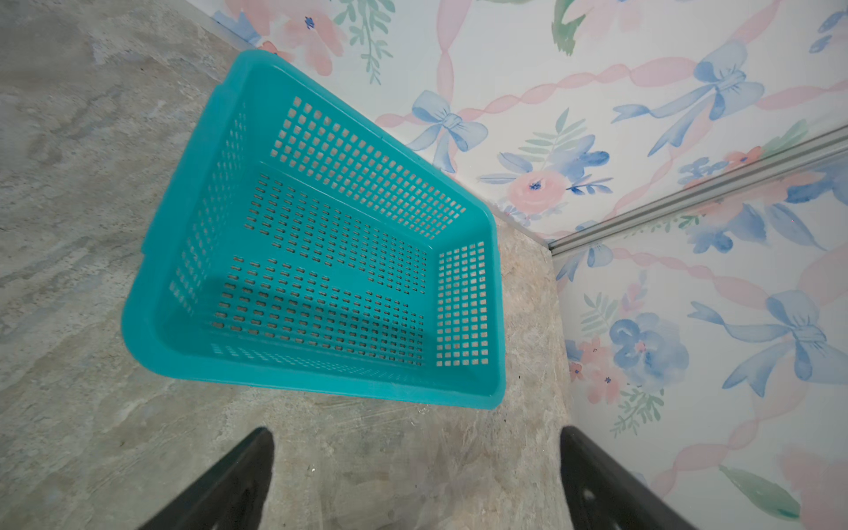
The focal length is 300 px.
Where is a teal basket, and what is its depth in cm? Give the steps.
Position in the image: (319, 278)
Edges: (159, 208), (496, 242)
Span in pixels = sqrt((496 - 159)^2 + (242 - 208)^2) = 339 px
Real span: about 36.3 cm
Depth = focal length * real span / span in pixels = 300 * 36.3 / 339 = 32.1 cm
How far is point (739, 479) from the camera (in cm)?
49.5
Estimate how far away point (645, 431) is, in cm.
60.4
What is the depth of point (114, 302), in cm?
23.4
